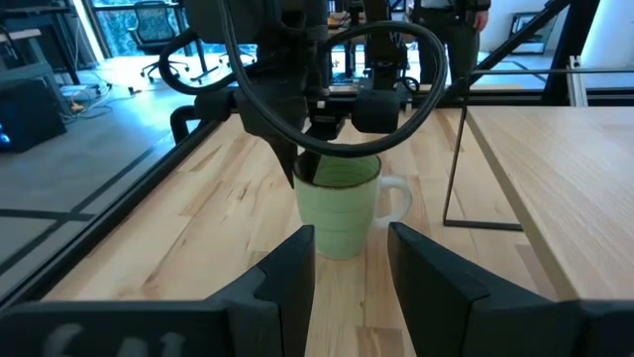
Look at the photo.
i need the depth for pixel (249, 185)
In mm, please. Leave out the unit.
489

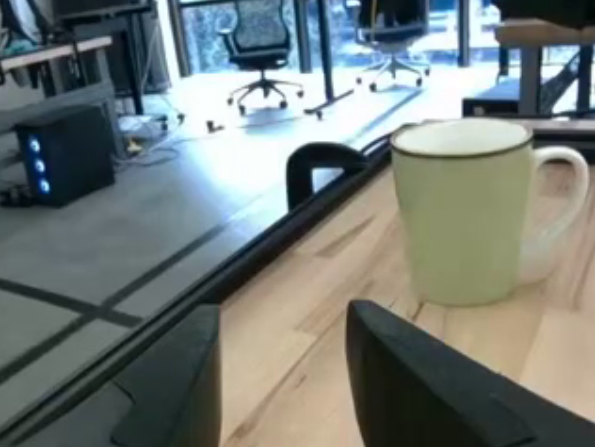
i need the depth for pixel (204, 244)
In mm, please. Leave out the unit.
2670

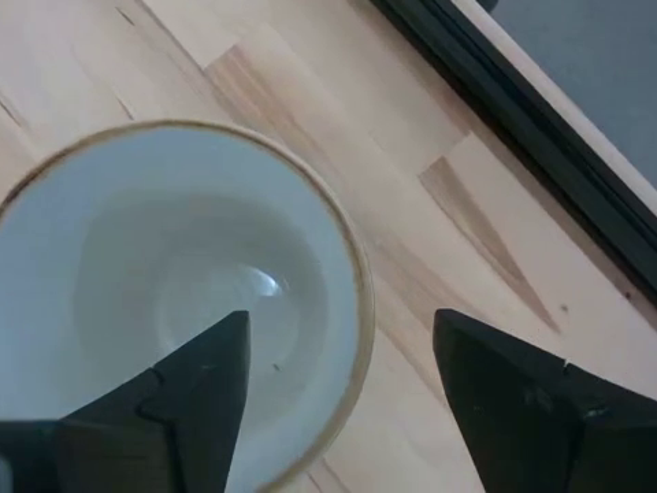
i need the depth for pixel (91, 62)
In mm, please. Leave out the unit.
227

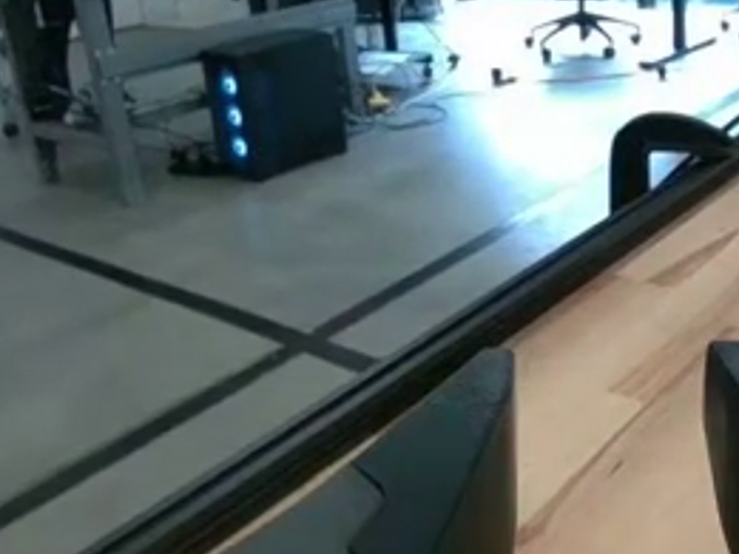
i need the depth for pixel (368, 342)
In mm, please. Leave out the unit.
2275

